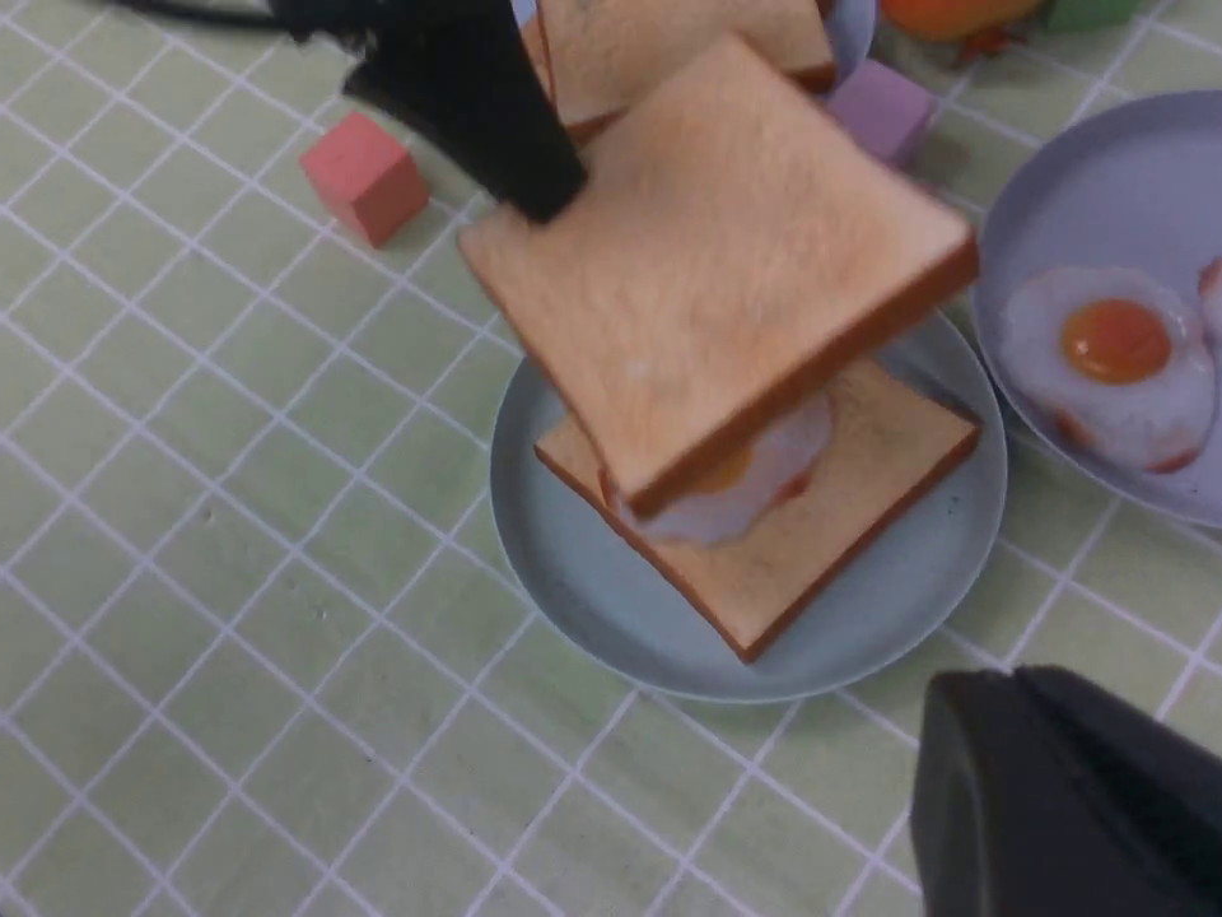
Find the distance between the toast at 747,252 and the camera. About 0.357 metres.
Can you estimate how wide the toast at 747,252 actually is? About 0.119 metres.
